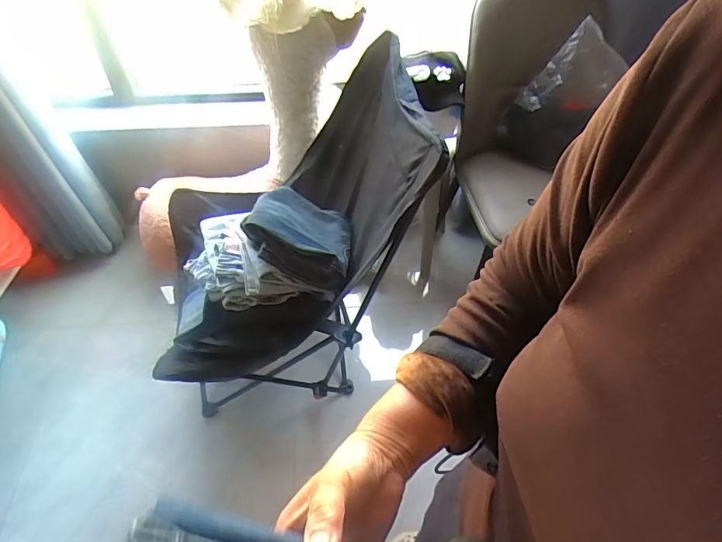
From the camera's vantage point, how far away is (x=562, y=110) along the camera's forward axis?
1.177 m

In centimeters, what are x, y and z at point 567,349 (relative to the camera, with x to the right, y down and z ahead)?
(11.4, 4.3, 24.1)

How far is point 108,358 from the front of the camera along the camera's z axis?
1.416 meters

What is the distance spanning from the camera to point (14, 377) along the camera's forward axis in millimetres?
1249

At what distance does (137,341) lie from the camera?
1.481 metres

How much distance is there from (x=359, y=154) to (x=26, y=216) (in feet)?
3.583

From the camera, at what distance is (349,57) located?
112.2cm

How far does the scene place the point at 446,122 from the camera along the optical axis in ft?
3.690

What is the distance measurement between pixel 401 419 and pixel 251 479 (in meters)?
1.186

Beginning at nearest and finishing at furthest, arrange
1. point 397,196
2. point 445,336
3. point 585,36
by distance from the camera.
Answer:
point 445,336 → point 397,196 → point 585,36

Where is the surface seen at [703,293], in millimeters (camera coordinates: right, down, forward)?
(138, 9, 175)

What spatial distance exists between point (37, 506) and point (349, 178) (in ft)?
4.065

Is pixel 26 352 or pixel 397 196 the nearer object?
pixel 397 196

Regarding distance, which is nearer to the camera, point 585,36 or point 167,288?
point 585,36

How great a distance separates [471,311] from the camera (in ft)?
1.228

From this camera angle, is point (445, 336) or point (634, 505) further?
point (445, 336)

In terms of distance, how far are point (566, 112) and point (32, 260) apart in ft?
5.614

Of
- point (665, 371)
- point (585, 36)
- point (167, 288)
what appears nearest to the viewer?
point (665, 371)

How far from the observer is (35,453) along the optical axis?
1212mm

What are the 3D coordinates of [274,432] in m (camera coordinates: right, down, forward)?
(-0.257, 0.479, 1.299)

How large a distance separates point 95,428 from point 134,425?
10.9 cm

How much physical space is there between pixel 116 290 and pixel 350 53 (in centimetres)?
114.9

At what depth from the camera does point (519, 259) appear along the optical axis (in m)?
0.348
